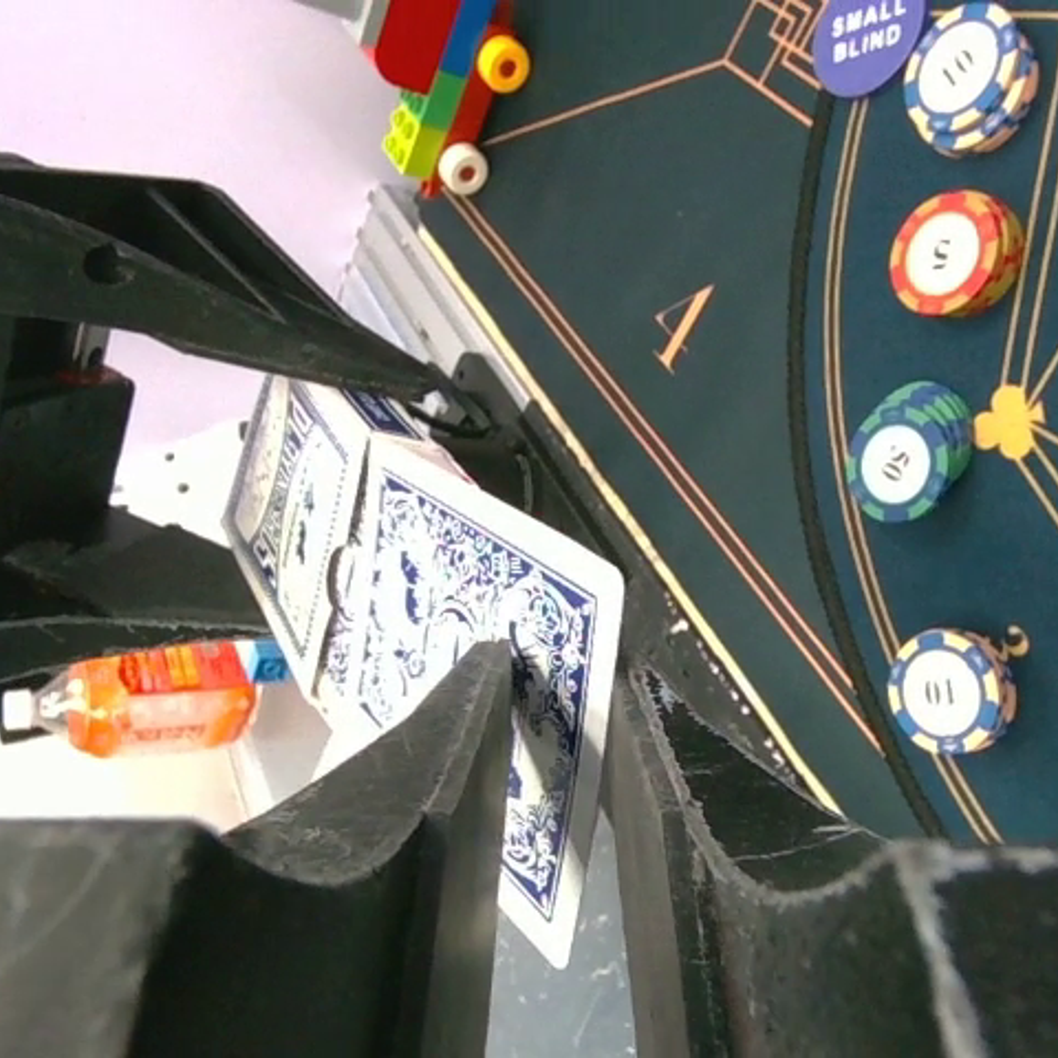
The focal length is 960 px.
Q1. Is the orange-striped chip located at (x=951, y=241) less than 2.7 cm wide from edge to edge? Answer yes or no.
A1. No

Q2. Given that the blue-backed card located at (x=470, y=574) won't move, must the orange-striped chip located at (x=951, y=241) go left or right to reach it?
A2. left

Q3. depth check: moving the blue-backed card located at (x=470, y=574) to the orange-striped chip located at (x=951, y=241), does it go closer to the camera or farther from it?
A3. farther

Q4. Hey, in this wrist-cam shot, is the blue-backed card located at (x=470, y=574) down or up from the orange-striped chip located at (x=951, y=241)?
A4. down

